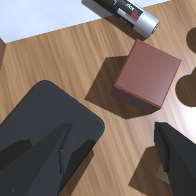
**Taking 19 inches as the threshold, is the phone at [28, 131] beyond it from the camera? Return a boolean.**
false

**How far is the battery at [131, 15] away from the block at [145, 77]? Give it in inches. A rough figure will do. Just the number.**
3

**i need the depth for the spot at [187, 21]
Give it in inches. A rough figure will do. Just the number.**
9

